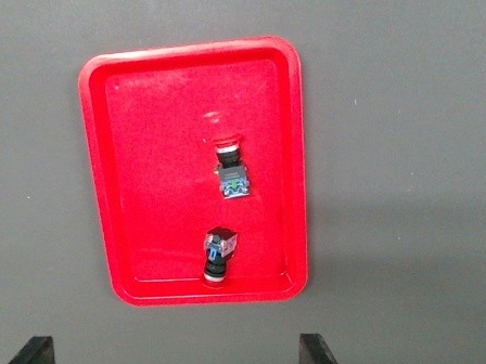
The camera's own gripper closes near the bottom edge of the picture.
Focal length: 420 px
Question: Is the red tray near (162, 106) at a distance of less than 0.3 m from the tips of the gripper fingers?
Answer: no

